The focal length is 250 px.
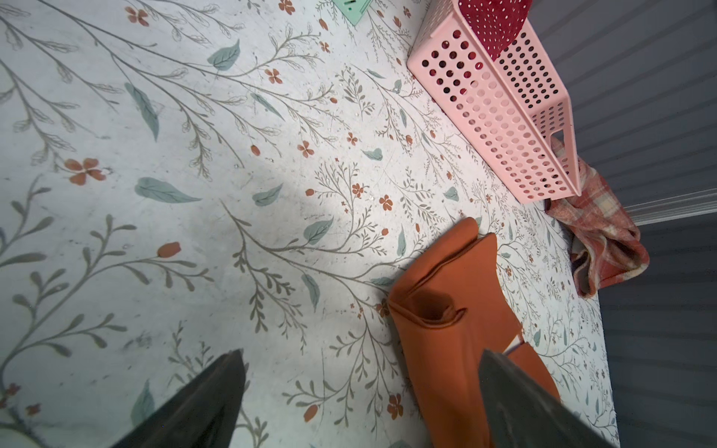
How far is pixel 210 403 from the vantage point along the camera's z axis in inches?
3.11

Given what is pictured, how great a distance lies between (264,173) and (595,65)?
615mm

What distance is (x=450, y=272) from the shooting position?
0.28m

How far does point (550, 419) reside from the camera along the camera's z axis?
0.205ft

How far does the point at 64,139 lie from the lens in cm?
12.9

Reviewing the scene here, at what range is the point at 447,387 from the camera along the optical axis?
19.4cm

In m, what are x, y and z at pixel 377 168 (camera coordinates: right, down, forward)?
(0.020, -0.052, 0.257)

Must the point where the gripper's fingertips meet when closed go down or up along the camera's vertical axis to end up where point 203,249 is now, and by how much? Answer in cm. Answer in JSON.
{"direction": "up", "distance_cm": 3.6}

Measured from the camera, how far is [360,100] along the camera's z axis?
26.5cm

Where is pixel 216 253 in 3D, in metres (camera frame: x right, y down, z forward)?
(-0.088, 0.018, 0.157)

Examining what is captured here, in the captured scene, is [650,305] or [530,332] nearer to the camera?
[530,332]

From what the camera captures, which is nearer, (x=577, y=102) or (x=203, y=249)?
(x=203, y=249)

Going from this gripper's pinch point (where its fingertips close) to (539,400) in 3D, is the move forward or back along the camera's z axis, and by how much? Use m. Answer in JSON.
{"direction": "back", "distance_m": 0.028}

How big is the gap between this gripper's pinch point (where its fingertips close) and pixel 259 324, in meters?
0.09

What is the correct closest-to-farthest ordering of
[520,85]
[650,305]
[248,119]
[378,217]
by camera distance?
[248,119] < [378,217] < [520,85] < [650,305]

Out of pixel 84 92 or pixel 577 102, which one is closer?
pixel 84 92

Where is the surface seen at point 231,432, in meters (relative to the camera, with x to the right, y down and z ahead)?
(-0.047, 0.072, 0.093)

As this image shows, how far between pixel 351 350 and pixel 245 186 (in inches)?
5.49

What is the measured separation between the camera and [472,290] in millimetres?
300

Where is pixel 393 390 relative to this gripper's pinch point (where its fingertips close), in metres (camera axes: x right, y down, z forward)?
(0.030, 0.080, 0.114)

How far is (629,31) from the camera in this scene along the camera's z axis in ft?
1.34

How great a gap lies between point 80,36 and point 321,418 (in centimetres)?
26.1

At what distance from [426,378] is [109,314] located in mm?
203

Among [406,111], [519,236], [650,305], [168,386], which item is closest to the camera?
[168,386]

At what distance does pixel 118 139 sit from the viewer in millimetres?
141

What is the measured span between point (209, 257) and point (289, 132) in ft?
0.36

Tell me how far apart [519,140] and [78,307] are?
1.491 feet
